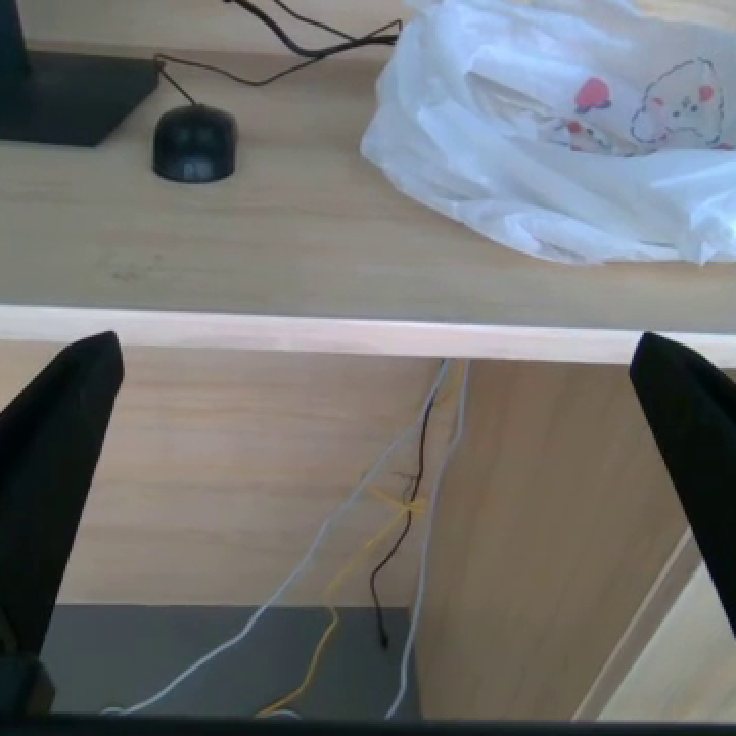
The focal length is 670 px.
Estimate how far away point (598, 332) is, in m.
0.306
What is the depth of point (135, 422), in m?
0.995
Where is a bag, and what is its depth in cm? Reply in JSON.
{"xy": [589, 125], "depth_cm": 54.6}
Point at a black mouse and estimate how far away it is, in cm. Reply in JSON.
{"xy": [195, 150], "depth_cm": 42.0}
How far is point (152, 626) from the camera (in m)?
1.213
